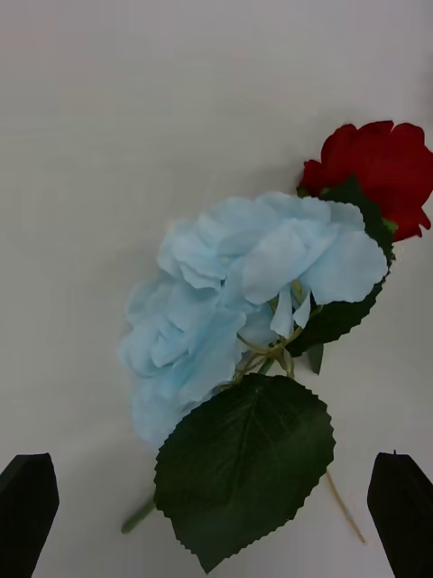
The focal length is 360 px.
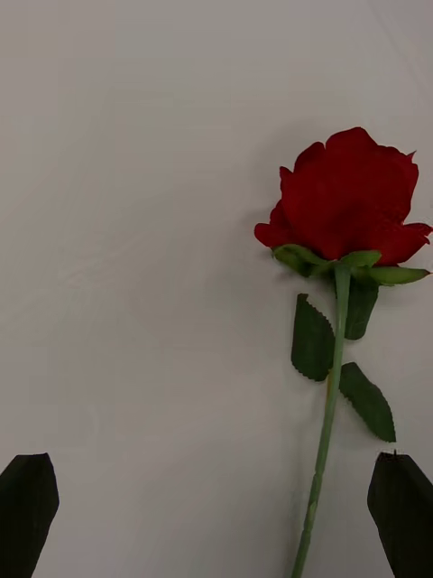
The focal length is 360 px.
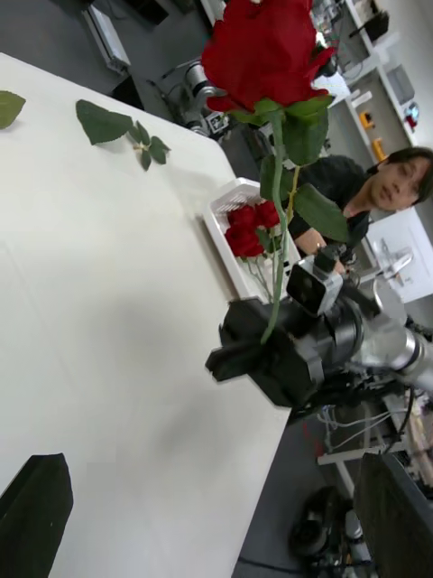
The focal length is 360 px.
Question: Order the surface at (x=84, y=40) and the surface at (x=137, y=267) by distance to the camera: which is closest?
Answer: surface at (x=137, y=267)

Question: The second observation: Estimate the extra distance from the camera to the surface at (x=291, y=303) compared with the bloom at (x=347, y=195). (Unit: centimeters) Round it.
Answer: 5

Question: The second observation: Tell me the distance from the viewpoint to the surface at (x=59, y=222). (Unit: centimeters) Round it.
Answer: 21

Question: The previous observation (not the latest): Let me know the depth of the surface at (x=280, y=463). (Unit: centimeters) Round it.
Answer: 21

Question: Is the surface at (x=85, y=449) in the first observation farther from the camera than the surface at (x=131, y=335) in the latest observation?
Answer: no

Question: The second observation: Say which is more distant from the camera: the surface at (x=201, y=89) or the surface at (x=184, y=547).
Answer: surface at (x=201, y=89)

